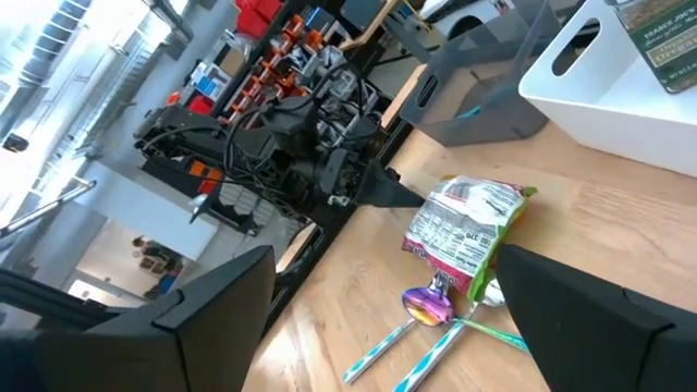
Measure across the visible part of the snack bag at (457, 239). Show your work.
Actual span ≈ 10.3 cm
Edges: (441, 271), (487, 181)
Apparent span = √((487 - 441)² + (271 - 181)²) = 101 px
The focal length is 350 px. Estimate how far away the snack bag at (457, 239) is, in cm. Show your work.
Distance = focal length × actual span / apparent span = 350 × 10.3 / 101 = 35.7 cm
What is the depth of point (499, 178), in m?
0.397
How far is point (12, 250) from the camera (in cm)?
420.3
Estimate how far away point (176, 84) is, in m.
4.447
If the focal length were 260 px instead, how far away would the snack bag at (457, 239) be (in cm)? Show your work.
Distance = focal length × actual span / apparent span = 260 × 10.3 / 101 = 26.5 cm
